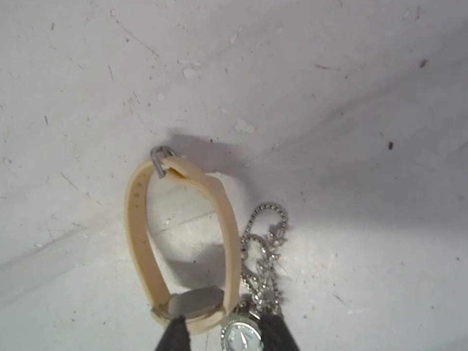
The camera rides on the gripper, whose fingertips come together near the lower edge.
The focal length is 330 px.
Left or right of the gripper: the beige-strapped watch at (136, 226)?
Left, I think.
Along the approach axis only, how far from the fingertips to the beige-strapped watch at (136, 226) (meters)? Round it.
Approximately 0.07 metres.
